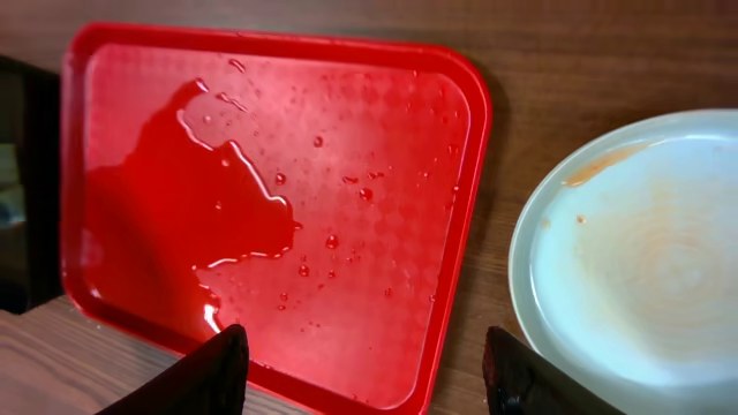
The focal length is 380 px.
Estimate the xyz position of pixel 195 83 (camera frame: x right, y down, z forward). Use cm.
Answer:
(-15.1, -10.9, 33.1)

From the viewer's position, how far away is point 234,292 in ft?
1.13

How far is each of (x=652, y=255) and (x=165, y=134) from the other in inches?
15.66

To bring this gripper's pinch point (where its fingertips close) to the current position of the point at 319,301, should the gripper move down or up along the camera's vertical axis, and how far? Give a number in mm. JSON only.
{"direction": "down", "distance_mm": 46}

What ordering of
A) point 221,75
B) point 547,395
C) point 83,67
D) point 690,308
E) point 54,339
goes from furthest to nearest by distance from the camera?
point 54,339, point 83,67, point 221,75, point 690,308, point 547,395

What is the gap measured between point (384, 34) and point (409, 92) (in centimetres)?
4.8

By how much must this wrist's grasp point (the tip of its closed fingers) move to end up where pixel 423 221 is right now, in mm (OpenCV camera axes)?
(43, -23, 184)

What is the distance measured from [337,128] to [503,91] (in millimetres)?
123

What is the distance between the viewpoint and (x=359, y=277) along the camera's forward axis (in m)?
0.30

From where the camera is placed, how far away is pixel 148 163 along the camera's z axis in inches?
14.18

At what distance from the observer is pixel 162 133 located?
35.1cm

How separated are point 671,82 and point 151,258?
44.5 centimetres

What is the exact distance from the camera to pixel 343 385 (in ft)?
1.04

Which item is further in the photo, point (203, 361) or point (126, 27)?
point (126, 27)

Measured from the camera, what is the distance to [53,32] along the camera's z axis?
1.261 ft

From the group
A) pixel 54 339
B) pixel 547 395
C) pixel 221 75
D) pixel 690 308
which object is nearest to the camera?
pixel 547 395

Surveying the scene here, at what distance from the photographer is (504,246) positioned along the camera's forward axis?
0.863 ft

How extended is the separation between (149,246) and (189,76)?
0.17 metres

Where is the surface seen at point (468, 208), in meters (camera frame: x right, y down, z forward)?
(0.072, 0.001, 0.260)

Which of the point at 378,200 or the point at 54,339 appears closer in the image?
the point at 378,200

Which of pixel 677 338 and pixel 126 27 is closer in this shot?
pixel 677 338

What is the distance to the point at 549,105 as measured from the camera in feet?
0.80

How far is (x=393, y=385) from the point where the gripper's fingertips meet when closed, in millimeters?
235

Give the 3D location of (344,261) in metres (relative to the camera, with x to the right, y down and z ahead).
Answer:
(-0.017, 0.045, 0.303)

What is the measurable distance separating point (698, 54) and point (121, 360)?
56.4cm

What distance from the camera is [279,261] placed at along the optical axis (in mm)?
324

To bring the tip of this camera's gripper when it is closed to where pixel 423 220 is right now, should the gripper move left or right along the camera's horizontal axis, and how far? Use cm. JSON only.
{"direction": "right", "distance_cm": 4.3}
